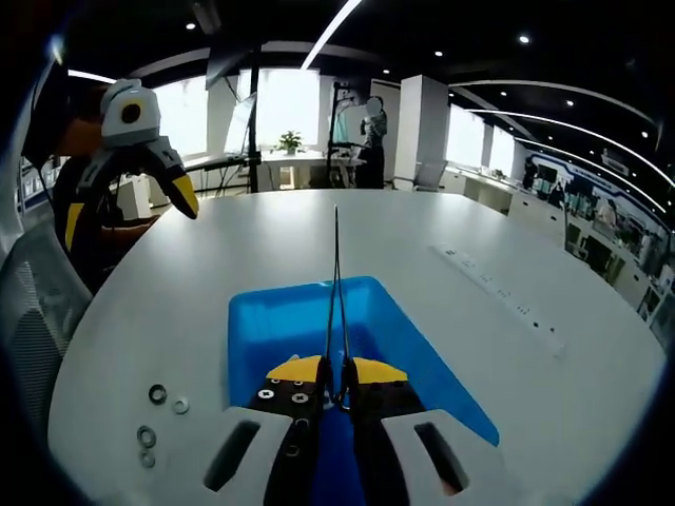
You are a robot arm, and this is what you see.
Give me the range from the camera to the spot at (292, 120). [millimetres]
about 3564 mm
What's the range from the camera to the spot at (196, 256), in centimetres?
about 30.0 cm
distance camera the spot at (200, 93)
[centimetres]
about 276.5 cm
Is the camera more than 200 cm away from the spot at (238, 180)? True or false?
true
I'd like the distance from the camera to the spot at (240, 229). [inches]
about 15.7 in
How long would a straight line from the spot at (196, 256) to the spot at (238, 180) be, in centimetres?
about 389.0 cm
